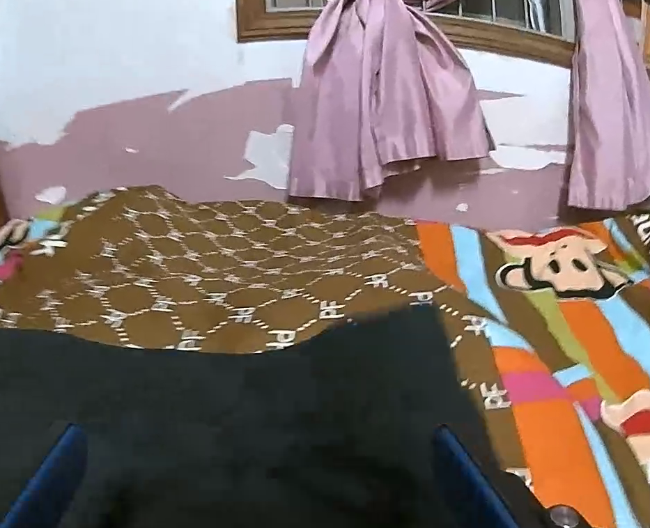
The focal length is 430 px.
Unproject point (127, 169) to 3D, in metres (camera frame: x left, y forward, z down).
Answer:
(0.546, 1.099, -0.279)

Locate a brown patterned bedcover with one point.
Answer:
(211, 267)

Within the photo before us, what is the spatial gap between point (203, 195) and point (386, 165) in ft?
1.617

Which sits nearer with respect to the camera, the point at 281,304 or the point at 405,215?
the point at 281,304

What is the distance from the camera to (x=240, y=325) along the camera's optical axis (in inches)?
18.82

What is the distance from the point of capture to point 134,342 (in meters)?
0.439

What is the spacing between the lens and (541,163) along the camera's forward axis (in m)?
1.031

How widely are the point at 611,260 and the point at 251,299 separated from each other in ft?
2.681

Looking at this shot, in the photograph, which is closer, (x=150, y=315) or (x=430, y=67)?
(x=150, y=315)

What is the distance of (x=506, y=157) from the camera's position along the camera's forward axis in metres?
1.033

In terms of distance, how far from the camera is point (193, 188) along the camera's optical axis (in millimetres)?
1116

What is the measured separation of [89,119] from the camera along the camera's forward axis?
3.437 feet

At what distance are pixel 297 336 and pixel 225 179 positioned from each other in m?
0.755

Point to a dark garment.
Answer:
[141,421]

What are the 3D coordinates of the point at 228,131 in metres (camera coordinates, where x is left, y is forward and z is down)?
(0.243, 1.060, -0.350)

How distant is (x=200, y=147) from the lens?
1.077 meters

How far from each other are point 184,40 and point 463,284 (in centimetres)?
89.8

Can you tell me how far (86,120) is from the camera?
3.438 feet

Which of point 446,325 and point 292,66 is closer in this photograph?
point 446,325
